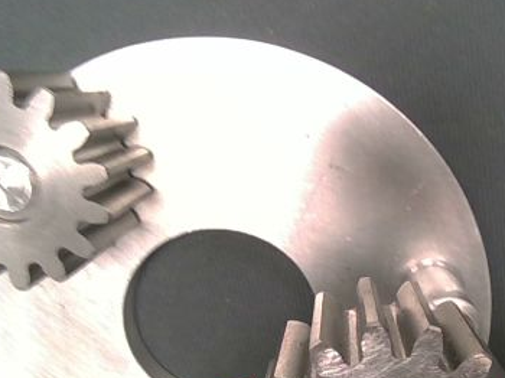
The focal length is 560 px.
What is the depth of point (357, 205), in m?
0.132
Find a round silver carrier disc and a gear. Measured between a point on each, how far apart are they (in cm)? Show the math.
Round silver carrier disc: pixel (274, 149), depth ~ 12.7 cm
Gear: pixel (28, 186), depth ~ 10.4 cm
Gap across the image ~ 4.5 cm
Depth gap = 12.7 - 10.4 = 2.3 cm
Straight-line distance = sqrt(gap across the image**2 + depth gap**2) = sqrt(4.5**2 + 2.3**2) = 5.1 cm
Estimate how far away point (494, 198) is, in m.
0.138
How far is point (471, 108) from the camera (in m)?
0.131
